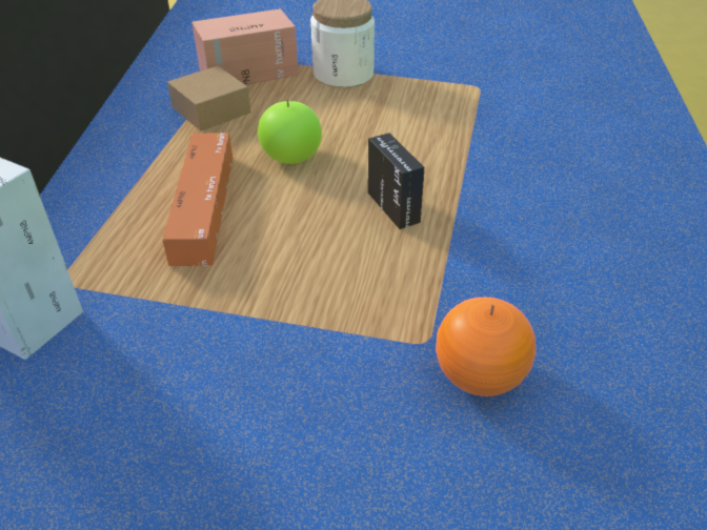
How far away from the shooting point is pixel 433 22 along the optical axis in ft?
3.812

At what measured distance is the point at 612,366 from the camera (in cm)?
62.1

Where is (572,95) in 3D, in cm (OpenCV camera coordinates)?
(31.1, -24.1, 98.5)

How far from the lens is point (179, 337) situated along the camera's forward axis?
651 millimetres

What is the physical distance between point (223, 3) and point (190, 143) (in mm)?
493

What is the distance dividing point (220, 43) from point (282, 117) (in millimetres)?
211

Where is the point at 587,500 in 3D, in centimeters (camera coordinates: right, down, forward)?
(17.8, 17.8, 52.5)

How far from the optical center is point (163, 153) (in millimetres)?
873

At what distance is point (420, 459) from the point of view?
0.554 m

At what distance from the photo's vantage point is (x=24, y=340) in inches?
24.55

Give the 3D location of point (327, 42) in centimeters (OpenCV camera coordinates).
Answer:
(-3.4, -29.8, 94.8)

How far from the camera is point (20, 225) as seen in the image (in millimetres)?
578

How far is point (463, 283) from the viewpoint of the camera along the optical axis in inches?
27.61

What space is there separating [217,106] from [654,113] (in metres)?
0.589

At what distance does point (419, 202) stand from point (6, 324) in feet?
1.326

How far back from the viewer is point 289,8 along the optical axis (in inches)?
47.12

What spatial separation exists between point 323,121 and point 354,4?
0.171 m

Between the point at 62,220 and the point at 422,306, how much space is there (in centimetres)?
40.2
